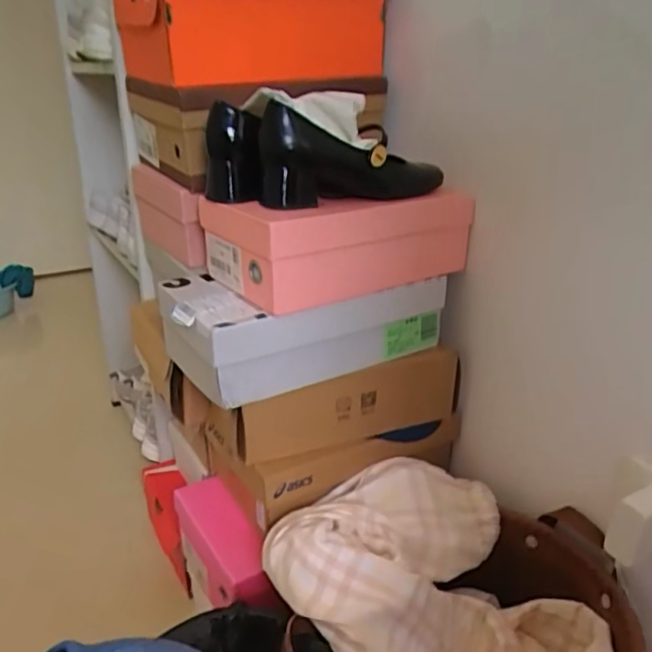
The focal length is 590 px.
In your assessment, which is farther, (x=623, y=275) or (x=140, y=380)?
(x=140, y=380)

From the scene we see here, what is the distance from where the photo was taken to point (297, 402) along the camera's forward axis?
0.697m

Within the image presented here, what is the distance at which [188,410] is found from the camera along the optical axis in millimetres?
832

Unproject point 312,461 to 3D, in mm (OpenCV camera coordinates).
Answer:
(-16, 166, 722)

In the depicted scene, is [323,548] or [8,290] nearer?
[323,548]

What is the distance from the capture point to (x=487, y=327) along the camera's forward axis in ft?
3.372

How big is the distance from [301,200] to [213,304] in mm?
166

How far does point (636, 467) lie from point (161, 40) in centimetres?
72.1

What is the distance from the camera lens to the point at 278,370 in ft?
2.127

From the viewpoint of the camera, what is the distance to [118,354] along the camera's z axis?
1420 millimetres

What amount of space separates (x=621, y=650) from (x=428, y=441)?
31.4 cm

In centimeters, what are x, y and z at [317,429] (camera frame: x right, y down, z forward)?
(-1.0, 12.8, 72.6)

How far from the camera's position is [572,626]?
674 millimetres

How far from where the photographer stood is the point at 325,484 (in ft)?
2.369

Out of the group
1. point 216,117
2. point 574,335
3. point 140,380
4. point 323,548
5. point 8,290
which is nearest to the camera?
point 323,548

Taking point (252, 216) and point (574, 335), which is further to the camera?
point (574, 335)

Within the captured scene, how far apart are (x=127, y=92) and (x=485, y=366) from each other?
0.752 metres

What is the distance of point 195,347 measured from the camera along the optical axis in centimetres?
64.1

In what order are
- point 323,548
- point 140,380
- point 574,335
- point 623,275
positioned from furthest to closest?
1. point 140,380
2. point 574,335
3. point 623,275
4. point 323,548

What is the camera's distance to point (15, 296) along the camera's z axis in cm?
228.3

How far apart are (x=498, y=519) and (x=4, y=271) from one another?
6.820ft

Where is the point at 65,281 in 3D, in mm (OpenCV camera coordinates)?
(-1112, -188, 2509)

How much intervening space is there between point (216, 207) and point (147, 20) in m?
0.253
